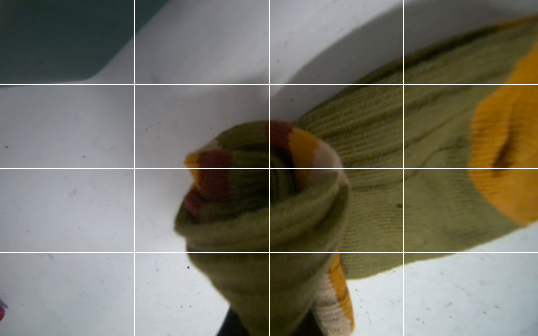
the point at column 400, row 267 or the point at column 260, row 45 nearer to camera The point at column 260, row 45.
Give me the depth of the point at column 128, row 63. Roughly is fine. ~8 cm.
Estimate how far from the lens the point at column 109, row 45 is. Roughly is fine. ~7 cm.
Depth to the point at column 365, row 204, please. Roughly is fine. ~8 cm.
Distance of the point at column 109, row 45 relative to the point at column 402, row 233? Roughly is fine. ~14 cm.
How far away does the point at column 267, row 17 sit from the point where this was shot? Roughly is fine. ~7 cm.
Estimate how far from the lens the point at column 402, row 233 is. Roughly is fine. ~8 cm.
